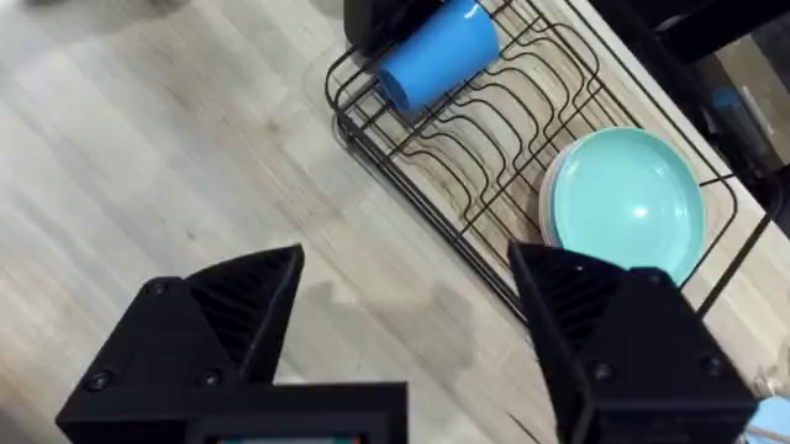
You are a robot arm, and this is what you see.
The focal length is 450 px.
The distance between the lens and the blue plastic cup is 41.5 centimetres.
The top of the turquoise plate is 6.4 centimetres above the work surface.
